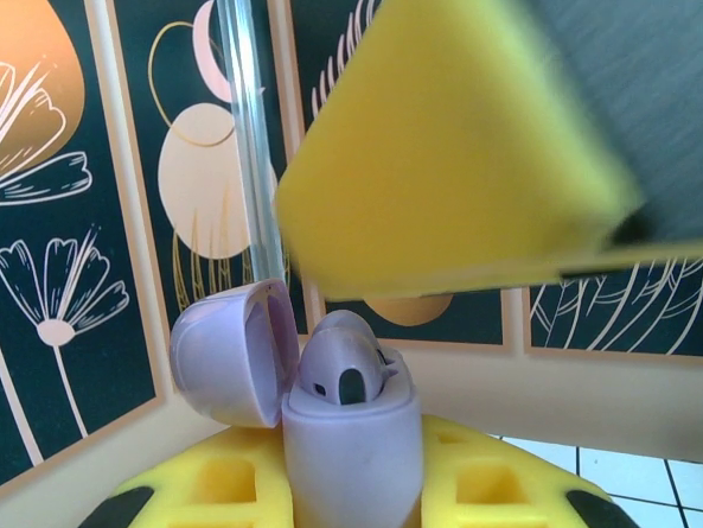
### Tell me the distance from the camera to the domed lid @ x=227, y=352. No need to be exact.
~7 cm

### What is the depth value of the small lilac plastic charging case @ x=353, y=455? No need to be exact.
~6 cm

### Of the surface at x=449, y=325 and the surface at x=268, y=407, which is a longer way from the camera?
the surface at x=449, y=325

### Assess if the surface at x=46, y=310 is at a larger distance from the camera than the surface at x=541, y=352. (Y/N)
N

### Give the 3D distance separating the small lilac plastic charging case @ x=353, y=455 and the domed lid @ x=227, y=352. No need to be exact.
~2 cm

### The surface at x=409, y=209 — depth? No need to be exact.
~5 cm

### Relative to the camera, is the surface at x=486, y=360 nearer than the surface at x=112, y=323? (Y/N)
N

